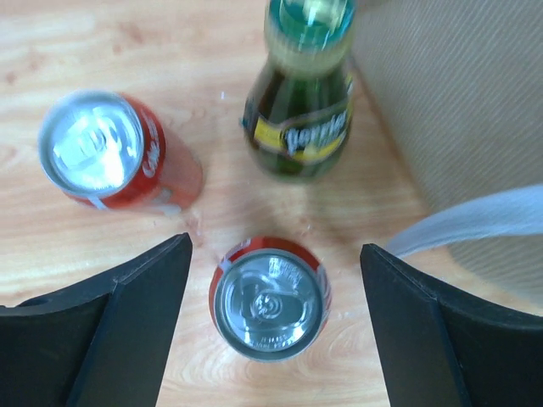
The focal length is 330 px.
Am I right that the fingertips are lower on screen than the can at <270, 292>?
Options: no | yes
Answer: no
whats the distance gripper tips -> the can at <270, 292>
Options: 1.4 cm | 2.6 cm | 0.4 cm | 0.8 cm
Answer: 2.6 cm
